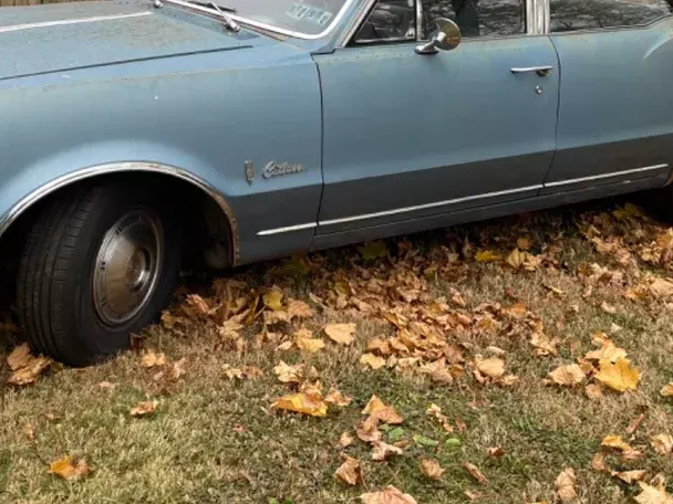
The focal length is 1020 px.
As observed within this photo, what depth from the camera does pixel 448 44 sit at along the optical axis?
3910 millimetres

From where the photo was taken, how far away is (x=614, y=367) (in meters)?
3.79

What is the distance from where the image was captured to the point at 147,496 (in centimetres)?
296

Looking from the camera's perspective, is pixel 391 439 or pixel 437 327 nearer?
pixel 391 439

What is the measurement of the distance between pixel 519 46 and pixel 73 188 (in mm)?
1995

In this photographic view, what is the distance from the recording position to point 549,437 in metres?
3.36

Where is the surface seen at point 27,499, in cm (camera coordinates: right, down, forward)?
(-86, 69, 291)

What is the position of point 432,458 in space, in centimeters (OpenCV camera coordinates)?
(30, 63, 320)

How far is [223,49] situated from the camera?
3.70m

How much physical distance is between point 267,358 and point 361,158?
0.83m

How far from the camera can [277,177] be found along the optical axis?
145 inches

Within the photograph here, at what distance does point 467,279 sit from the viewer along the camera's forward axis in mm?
4592

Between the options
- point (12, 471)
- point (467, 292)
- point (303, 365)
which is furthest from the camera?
point (467, 292)

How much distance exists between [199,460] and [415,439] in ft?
2.23

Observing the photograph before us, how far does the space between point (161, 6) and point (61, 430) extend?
2.07 metres

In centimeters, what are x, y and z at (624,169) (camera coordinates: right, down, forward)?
(136, -39, 478)

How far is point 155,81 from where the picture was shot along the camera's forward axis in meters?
3.40

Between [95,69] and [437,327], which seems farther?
[437,327]

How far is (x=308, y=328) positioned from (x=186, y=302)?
1.66ft

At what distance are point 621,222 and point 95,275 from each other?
298 cm

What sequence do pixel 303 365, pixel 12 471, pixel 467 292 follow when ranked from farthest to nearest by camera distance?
pixel 467 292, pixel 303 365, pixel 12 471

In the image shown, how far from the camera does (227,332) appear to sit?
392 cm

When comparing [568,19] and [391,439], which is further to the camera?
[568,19]
